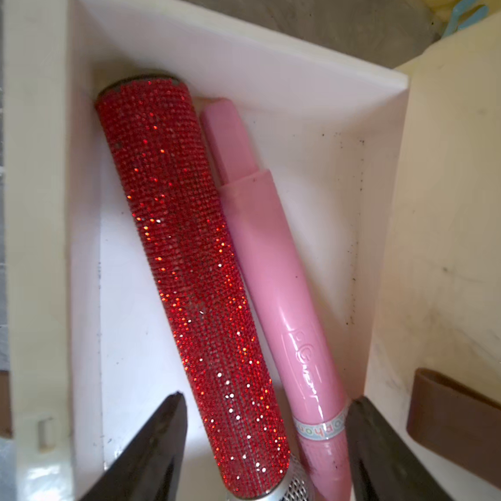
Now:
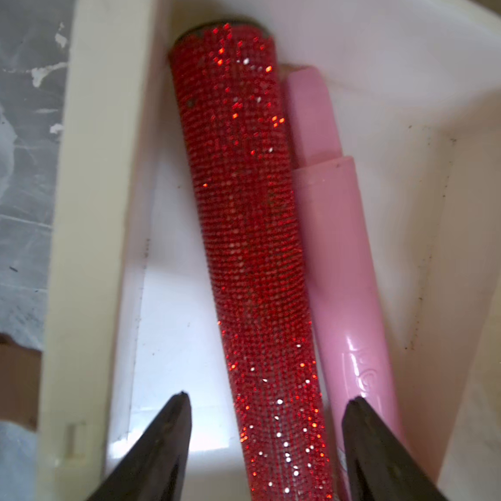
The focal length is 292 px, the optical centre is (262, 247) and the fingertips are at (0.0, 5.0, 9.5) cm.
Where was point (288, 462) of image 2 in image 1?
[242, 432]
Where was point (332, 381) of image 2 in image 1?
[278, 360]
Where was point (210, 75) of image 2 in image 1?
[131, 122]
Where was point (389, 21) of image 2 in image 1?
[269, 66]
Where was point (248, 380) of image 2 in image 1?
[199, 369]
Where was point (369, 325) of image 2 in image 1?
[301, 307]
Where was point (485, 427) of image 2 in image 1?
[384, 371]
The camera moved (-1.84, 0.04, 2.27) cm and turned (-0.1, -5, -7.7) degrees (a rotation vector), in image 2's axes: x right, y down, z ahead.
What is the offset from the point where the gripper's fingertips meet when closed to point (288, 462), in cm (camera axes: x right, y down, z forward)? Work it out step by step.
Match in image 1: (242, 432)
Lens distortion: small
With the camera's turn undone = (242, 432) rotated by (0.1, 5, 7.7) degrees = (243, 428)
Shift in x = 243 − 288 = -45 px
Pixels from centre = 243 − 262 = -19 px
Depth = (focal length × move right − pixels from centre × move ahead) / shift = (292 × (-1.84) − (-19) × 2.27) / (-45) = (-537.28 − (-43.13)) / (-45) = -494.15 / (-45) = 11.0 cm
Right of the camera ≈ 1.0 cm
Down from the camera ≈ 7.6 cm
From the fingertips = (right, down, depth) − fingertips = (1.0, 7.6, 11.0) − (0.0, 5.0, 9.5) = (1.0, 2.6, 1.5) cm
Would the fingertips close on that exact spot? no
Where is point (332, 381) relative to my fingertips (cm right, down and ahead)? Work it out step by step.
Match in image 1: (278, 360)
Lens distortion: small
With the camera's turn undone = (278, 360) rotated by (0.1, 5, 7.7) degrees = (288, 363)
Shift in x = 288 − 332 = -44 px
Pixels from centre = 288 − 262 = 26 px
Depth = (focal length × move right − pixels from centre × move ahead) / shift = (292 × (-1.84) − 26 × 2.27) / (-44) = (-537.28 − 59.02) / (-44) = -596.3 / (-44) = 13.6 cm
Right of the camera ≈ 3.3 cm
Down from the camera ≈ 5.8 cm
From the fingertips = (right, down, depth) − fingertips = (3.3, 5.8, 13.6) − (0.0, 5.0, 9.5) = (3.3, 0.8, 4.1) cm
Would the fingertips close on that exact spot? no
